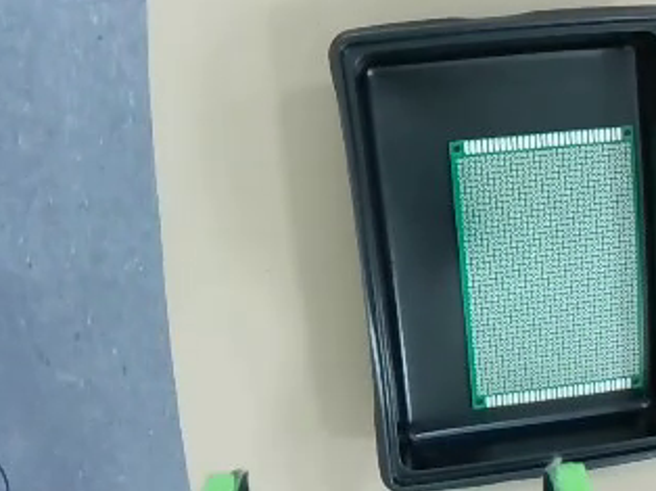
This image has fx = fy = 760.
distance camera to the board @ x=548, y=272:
31.2 centimetres
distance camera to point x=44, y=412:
130.9 centimetres
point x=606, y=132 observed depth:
29.8 centimetres
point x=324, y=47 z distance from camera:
30.2 centimetres
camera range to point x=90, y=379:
128.7 centimetres
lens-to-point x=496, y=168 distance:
30.4 centimetres
